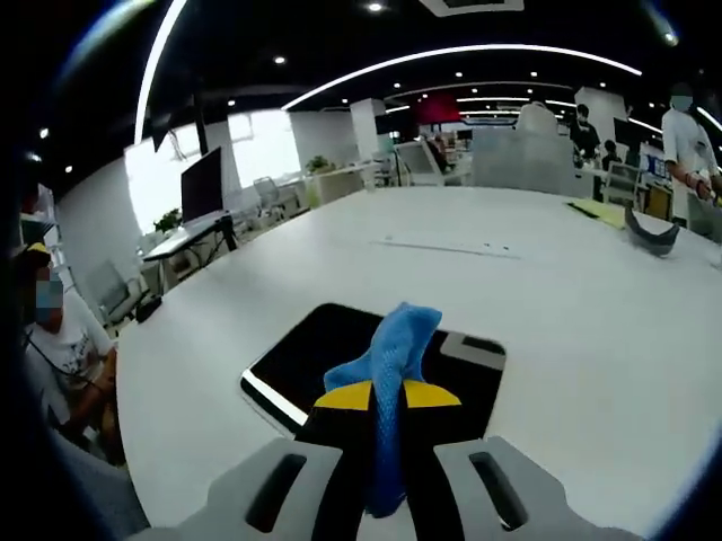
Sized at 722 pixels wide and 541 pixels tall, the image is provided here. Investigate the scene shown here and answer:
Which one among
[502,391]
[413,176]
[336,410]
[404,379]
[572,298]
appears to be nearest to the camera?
[336,410]

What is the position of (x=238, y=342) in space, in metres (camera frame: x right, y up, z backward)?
(-0.184, -0.086, -0.270)

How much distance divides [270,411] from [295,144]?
592.1 centimetres

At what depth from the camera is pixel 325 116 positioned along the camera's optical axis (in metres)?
5.198

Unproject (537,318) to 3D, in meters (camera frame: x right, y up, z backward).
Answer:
(0.180, -0.046, -0.221)

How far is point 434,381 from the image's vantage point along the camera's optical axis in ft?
0.595

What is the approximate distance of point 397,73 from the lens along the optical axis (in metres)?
3.675

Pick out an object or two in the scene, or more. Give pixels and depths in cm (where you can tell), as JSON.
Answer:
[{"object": "mirror", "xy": [305, 349]}, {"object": "blue cleaning cloth", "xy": [389, 372], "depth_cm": 10.2}]

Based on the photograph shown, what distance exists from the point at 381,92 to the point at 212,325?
6.519 m

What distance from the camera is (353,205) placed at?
0.849m

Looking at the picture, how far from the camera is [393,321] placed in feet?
0.410

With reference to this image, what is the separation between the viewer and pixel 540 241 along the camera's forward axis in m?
0.375

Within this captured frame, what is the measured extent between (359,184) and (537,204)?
380.1 centimetres

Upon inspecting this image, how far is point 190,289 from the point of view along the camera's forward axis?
46.2 cm

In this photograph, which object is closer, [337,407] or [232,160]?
[337,407]

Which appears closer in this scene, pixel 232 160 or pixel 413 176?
pixel 413 176

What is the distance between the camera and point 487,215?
0.536 metres

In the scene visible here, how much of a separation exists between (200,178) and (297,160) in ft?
16.597
